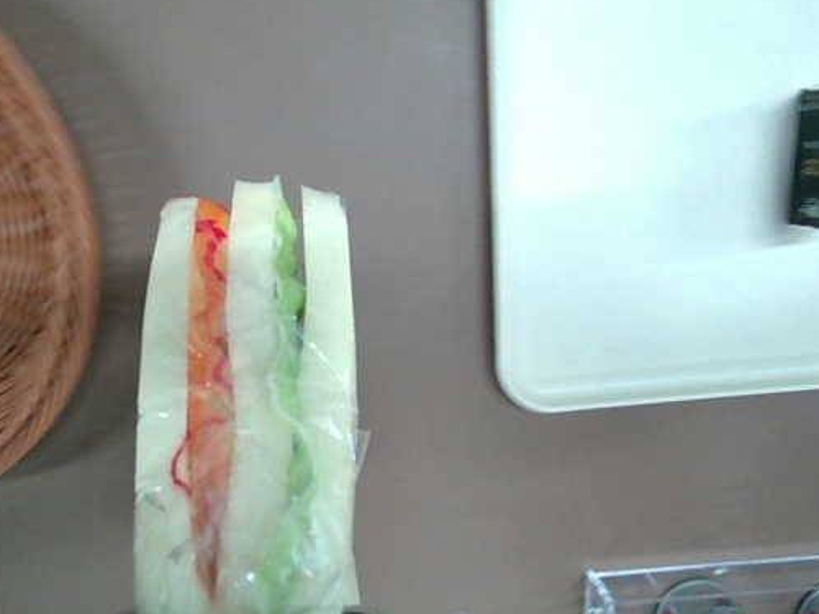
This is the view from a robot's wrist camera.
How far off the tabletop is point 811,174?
around 19 mm
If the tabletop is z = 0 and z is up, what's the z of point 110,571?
around 0 mm
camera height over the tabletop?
around 358 mm
